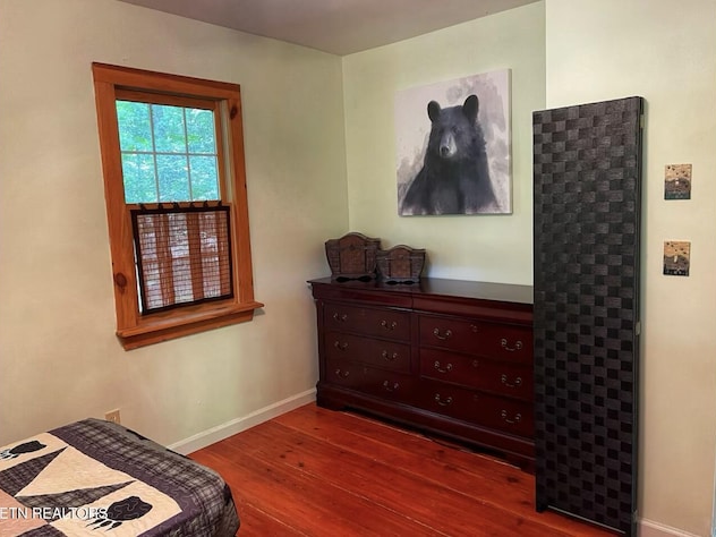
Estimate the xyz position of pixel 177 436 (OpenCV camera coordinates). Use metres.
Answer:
(-1.01, 0.94, 3.05)

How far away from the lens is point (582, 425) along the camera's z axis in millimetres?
2231

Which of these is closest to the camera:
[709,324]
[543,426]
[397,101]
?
[709,324]

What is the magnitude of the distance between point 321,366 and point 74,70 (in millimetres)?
2247

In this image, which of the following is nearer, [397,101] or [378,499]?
[378,499]

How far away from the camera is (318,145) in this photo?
12.3ft

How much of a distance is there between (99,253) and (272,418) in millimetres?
1536

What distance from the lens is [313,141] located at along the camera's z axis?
12.1 ft

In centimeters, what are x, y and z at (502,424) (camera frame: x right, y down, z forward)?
(75, 81, 284)

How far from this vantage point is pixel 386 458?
2.95m

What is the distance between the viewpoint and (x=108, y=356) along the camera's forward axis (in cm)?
273

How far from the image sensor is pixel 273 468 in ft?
9.47

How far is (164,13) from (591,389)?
275cm

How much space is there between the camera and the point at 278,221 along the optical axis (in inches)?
138

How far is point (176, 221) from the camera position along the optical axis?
9.75 feet

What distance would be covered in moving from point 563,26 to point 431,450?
7.16ft

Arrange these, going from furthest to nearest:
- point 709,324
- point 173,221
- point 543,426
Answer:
point 173,221 → point 543,426 → point 709,324

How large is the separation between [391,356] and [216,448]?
1148 millimetres

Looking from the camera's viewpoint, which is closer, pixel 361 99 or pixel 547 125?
pixel 547 125

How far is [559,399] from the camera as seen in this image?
7.52 feet

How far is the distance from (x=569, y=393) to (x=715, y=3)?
152 centimetres

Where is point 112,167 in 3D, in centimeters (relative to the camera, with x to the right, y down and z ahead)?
(-120, -50, 266)
